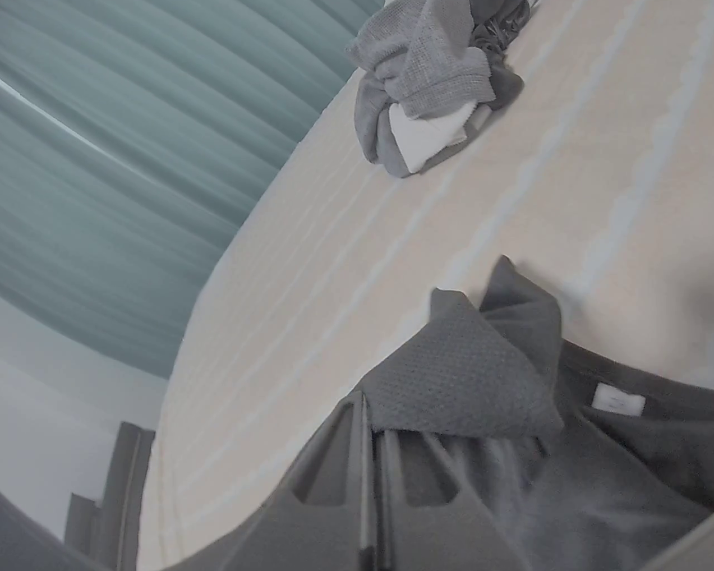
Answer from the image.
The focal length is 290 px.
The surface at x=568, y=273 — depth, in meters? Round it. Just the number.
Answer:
0.13
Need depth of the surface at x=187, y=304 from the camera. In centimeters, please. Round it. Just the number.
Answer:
180
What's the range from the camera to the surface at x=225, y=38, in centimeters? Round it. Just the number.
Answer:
96
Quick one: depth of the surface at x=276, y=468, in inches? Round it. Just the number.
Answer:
10
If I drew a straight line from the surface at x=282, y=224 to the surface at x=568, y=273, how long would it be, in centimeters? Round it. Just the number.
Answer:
61
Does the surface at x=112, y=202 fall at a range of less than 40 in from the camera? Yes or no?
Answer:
no
